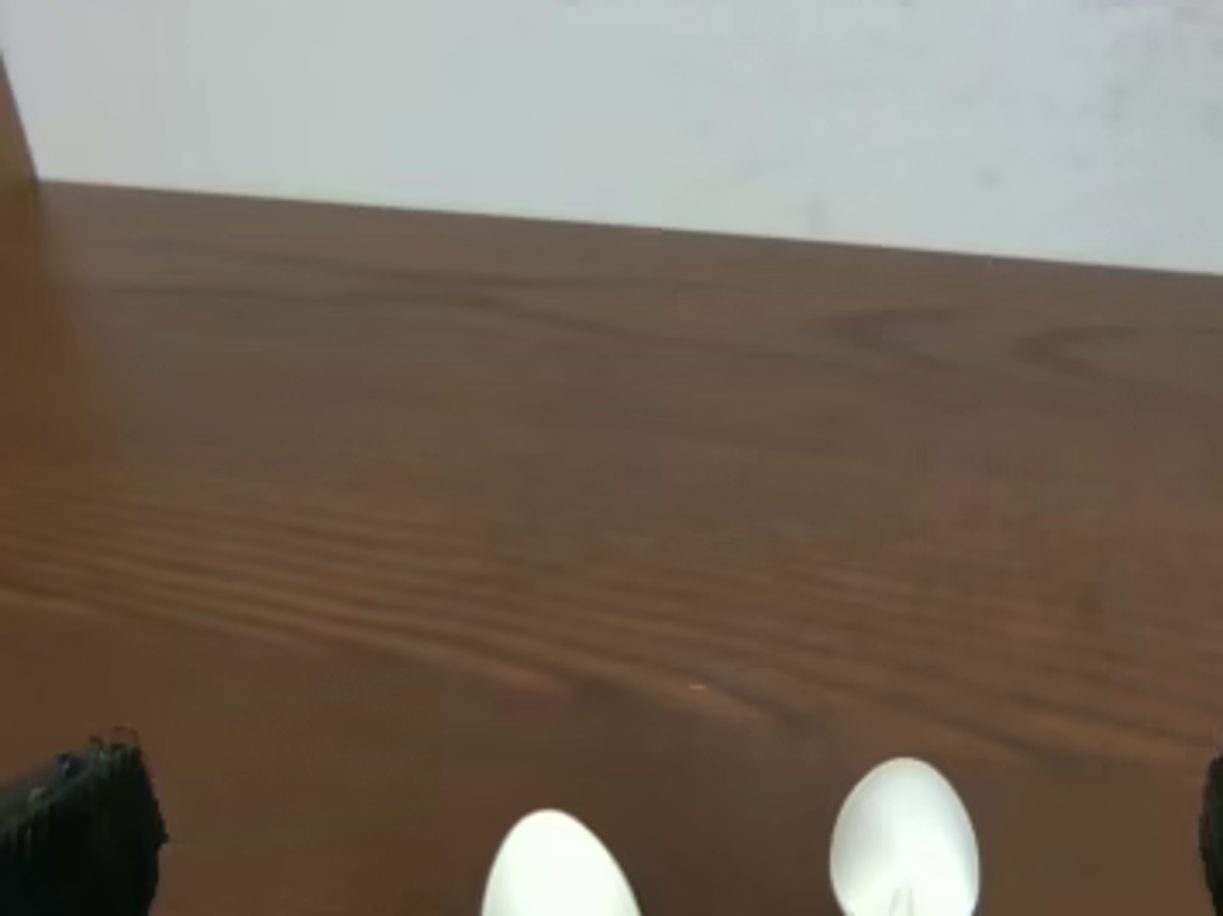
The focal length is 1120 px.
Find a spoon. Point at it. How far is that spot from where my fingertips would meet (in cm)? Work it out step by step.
Where the fingertips would meet: pixel (657, 803), depth ≈ 9.5 cm
Spoon: pixel (904, 841), depth ≈ 28.2 cm
Ahead = object depth - fingertip depth = 28.2 - 9.5 = 18.7 cm
Right of the fingertips ≈ 6.0 cm
Down from the fingertips ≈ 7.6 cm
Distance = sqrt(ahead^2 + right^2 + down^2) = sqrt(18.7^2 + 6.0^2 + 7.6^2) = 21.1 cm
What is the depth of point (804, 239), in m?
0.609
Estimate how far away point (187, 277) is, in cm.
58.1
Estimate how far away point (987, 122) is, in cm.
55.3
